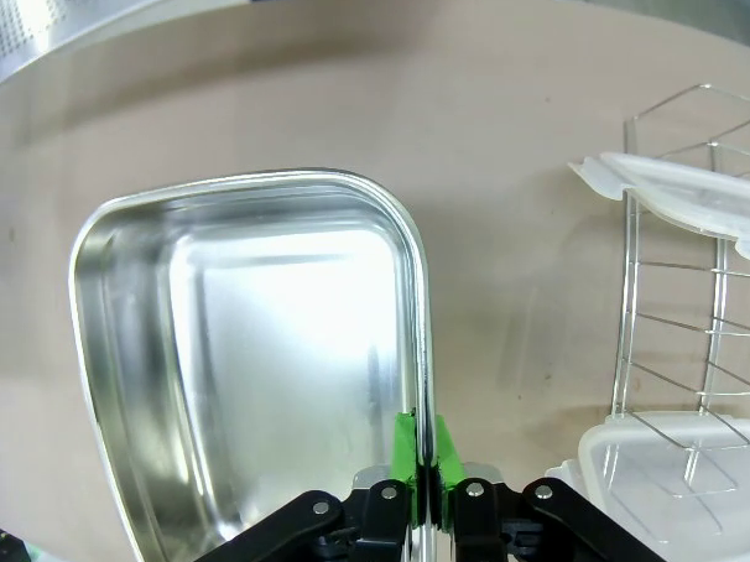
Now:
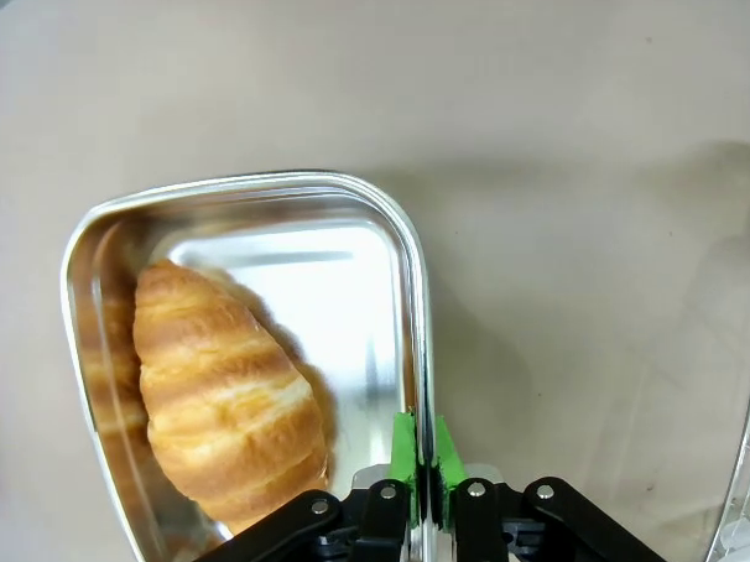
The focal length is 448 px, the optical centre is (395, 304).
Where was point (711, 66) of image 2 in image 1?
[589, 114]
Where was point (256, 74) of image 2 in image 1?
[324, 110]
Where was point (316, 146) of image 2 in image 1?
[354, 153]
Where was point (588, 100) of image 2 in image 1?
[504, 136]
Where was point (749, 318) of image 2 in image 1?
[611, 268]
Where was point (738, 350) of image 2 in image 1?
[604, 288]
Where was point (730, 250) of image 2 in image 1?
[595, 224]
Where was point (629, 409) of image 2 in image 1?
[526, 315]
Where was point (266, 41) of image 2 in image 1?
[330, 92]
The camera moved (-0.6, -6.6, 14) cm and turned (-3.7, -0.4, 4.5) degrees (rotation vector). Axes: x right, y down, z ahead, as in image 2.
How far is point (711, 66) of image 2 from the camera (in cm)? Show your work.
Match in image 1: (589, 114)
Lens distortion: too large to triangulate
Depth by eye ~ 14.5 cm
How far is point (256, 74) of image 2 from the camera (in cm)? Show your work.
Match in image 1: (324, 110)
Lens distortion: too large to triangulate
Depth by eye ~ 16.1 cm
